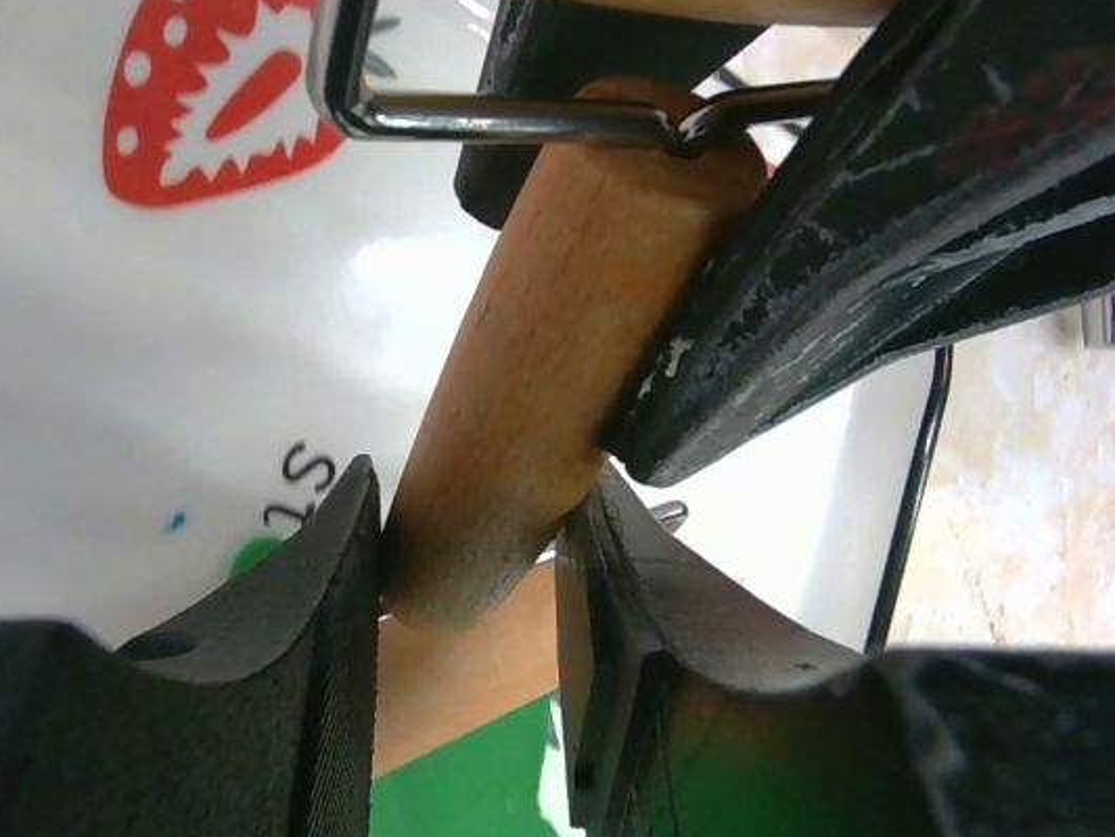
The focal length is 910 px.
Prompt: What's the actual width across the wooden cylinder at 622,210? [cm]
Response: 1.8 cm

